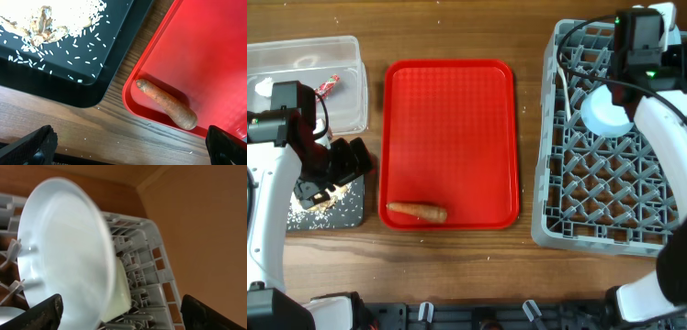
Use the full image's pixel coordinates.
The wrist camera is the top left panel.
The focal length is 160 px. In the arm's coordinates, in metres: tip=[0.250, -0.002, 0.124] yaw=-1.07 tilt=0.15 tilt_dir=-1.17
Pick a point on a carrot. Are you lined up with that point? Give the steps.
Carrot: at (169, 105)
Spot straight below the gripper: (117, 67)
Error right in the image ≈ 0.077 m
Error up in the image ≈ -0.070 m
Image right, in the arm's axes = (cos(yaw), sin(yaw)) = (cos(-1.07), sin(-1.07)) = (0.480, -0.877)
Image up, in the arm's axes = (-sin(yaw), cos(yaw)) = (0.877, 0.480)
Move = error right · image right + error up · image up = 0.077 · (0.480, -0.877) + (-0.070) · (0.877, 0.480) = (-0.024, -0.101) m
Goal = tip + move = (0.250, -0.002) + (-0.024, -0.101) = (0.226, -0.103) m
Distance to move = √((-0.024)² + (-0.101)²) = 0.104 m
Lined up (within 0.02 m)? 0.104 ≥ 0.02, so no
